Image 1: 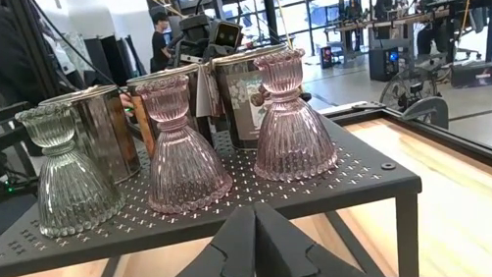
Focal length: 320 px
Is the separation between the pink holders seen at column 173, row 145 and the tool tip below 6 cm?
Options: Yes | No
No
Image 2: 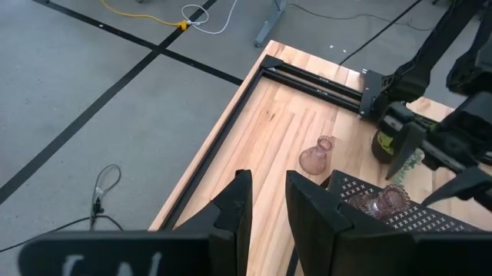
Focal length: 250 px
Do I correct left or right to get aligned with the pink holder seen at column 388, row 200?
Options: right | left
right
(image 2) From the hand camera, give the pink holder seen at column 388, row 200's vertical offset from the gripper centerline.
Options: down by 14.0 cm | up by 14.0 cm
down by 14.0 cm
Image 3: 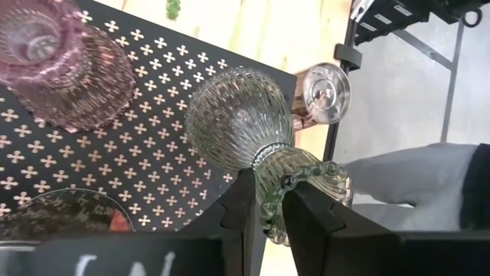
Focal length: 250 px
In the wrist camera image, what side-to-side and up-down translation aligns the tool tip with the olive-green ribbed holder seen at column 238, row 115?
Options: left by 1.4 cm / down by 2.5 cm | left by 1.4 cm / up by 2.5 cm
left by 1.4 cm / up by 2.5 cm
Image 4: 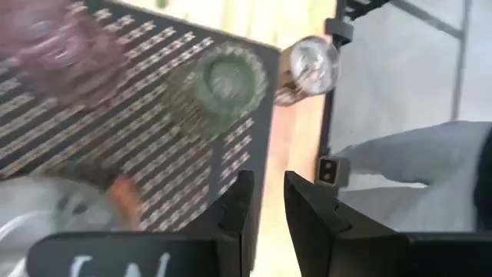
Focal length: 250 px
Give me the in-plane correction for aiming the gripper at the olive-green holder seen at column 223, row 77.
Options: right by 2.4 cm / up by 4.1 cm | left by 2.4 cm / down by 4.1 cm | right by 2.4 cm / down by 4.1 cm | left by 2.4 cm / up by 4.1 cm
left by 2.4 cm / up by 4.1 cm
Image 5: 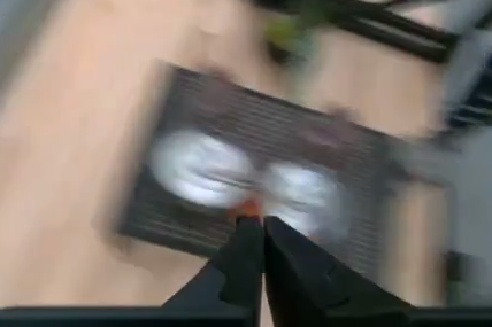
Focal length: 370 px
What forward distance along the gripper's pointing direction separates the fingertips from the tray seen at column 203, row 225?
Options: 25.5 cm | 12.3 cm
25.5 cm
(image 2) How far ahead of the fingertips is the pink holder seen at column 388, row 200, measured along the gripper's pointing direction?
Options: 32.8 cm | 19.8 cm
19.8 cm
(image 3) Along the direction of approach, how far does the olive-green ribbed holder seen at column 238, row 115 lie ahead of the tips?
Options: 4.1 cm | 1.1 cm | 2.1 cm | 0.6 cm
2.1 cm
